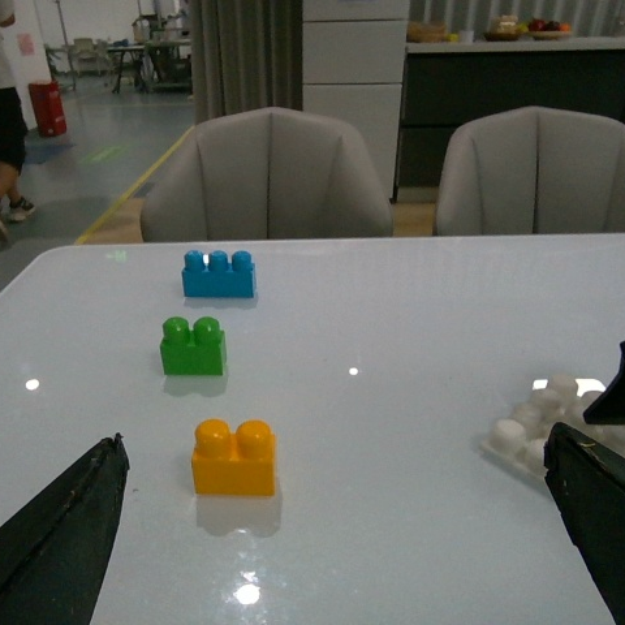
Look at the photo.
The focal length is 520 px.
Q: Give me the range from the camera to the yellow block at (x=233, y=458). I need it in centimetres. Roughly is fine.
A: 40
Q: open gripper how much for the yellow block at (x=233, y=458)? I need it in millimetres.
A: 63
